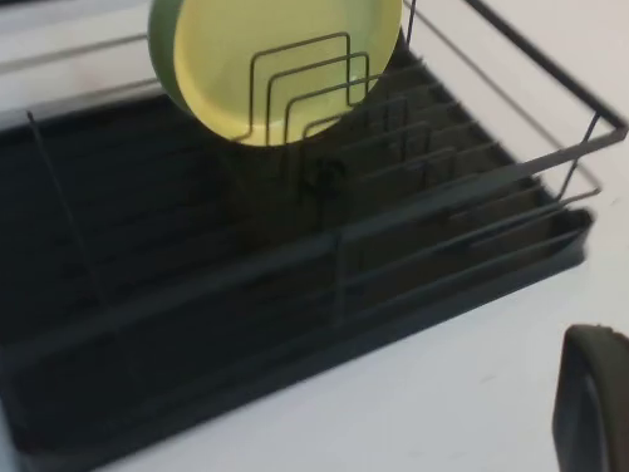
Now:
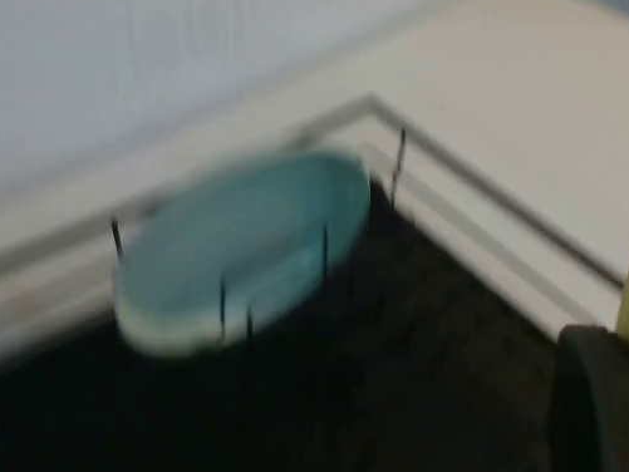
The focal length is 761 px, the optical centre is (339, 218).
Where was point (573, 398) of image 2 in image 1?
on the gripper
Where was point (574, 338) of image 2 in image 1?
on the gripper
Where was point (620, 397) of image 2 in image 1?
on the gripper
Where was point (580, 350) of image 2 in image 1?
on the gripper
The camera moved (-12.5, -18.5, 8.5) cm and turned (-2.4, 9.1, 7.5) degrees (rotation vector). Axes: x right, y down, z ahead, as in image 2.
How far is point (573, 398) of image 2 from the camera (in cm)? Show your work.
In image 1: it moves with the camera, so can't triangulate
Depth ≈ 10.5 cm
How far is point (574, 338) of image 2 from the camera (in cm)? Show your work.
In image 1: it moves with the camera, so can't triangulate
Depth ≈ 10.9 cm
